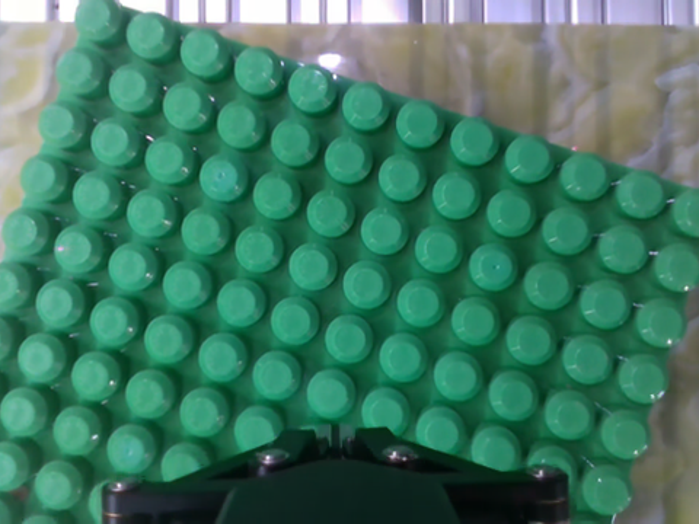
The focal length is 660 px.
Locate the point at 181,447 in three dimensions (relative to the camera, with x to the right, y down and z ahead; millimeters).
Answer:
(-92, 102, 363)

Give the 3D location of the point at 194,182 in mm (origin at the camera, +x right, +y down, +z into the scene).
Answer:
(-89, -45, 375)

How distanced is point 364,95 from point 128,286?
168 millimetres

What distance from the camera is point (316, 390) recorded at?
1.185ft

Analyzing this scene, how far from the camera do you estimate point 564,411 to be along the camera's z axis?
36.0 cm

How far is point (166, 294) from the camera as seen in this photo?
1.195 feet

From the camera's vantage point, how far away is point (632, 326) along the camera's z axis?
1.208 feet

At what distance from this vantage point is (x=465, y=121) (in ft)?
1.197

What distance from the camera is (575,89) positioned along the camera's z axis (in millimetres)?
429

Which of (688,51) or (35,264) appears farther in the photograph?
(688,51)

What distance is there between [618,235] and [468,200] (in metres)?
0.084

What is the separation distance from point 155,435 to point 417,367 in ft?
0.491

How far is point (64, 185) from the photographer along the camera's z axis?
0.370m

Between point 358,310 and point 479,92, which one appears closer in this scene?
point 358,310

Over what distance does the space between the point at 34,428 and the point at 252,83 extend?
0.226 m

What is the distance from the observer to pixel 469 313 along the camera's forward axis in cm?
36.1

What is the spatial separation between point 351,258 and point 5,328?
0.197 meters

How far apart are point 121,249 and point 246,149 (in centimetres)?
8.9

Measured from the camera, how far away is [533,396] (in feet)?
1.178

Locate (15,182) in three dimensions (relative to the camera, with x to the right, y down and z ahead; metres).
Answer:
(-0.219, -0.052, 0.431)
